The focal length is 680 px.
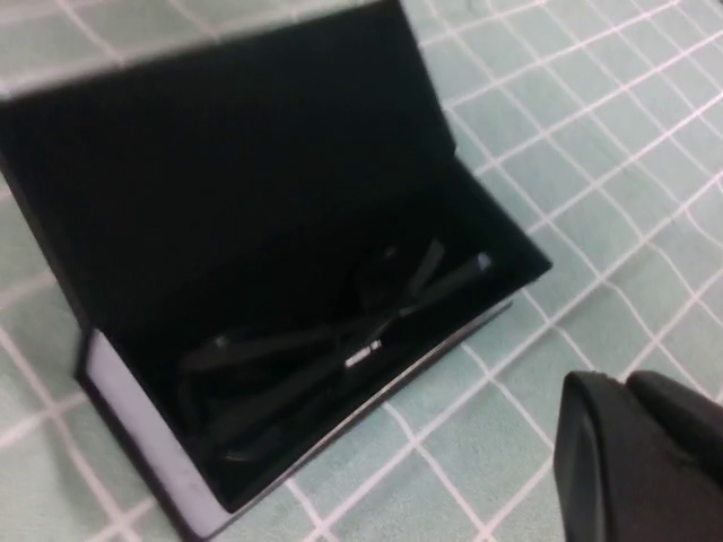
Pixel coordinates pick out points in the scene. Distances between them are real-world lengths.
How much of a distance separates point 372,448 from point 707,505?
0.611 feet

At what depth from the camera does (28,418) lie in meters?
0.21

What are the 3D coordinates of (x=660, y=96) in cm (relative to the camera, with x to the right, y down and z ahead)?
(19.7, -12.0, 44.7)

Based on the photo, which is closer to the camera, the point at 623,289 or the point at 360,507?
the point at 360,507

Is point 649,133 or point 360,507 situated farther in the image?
point 649,133

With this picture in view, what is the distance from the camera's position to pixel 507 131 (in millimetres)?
373

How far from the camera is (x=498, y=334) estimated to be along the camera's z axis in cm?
30.1

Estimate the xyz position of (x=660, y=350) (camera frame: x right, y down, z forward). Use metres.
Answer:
(0.147, 0.034, 0.333)

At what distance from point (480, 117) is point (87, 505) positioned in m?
0.27

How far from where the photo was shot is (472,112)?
0.37 metres

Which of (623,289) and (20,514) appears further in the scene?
(623,289)

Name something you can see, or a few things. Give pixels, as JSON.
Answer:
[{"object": "case", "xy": [227, 148]}]

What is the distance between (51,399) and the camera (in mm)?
218

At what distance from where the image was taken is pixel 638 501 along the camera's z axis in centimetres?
7.0

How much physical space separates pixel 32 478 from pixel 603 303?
0.26 m

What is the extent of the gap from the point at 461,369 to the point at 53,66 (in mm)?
212

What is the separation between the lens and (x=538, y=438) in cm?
28.2

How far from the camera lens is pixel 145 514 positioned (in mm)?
207
